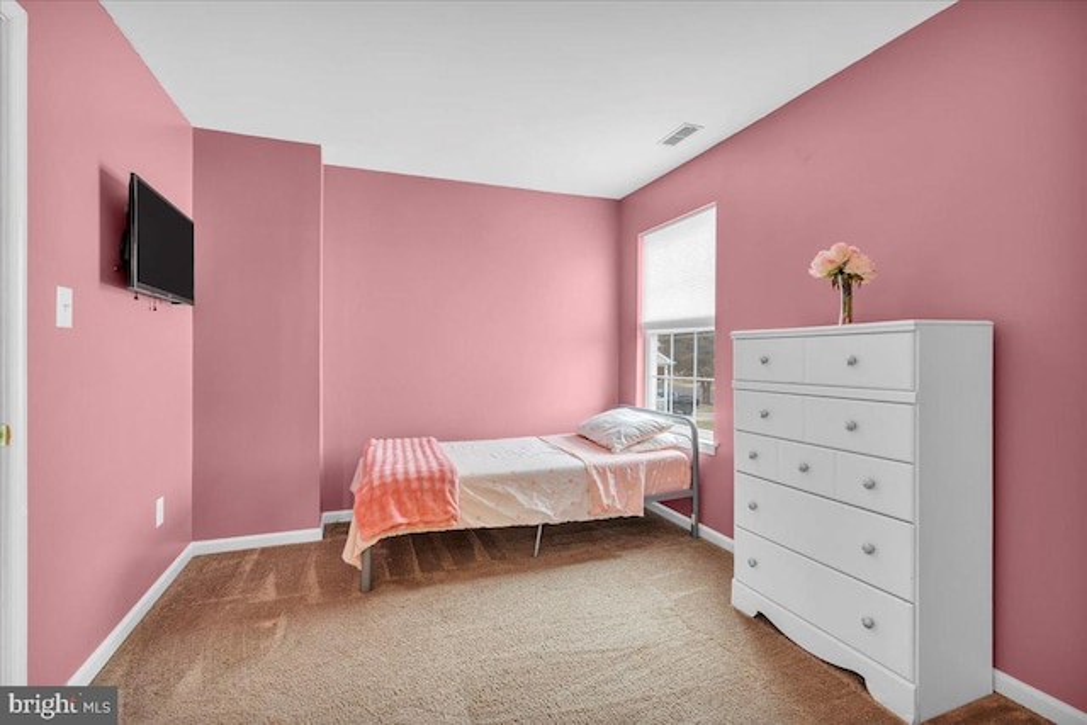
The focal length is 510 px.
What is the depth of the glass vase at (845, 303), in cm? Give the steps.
Opposite edges: (846, 276), (845, 324)
Actual size ≈ 21.8 cm
Size in pixels = √((846 − 845)² + (324 − 276)²) = 48 px
Depth = focal length × actual size ÷ size in pixels = 510 × 21.8 ÷ 48 = 231.6 cm
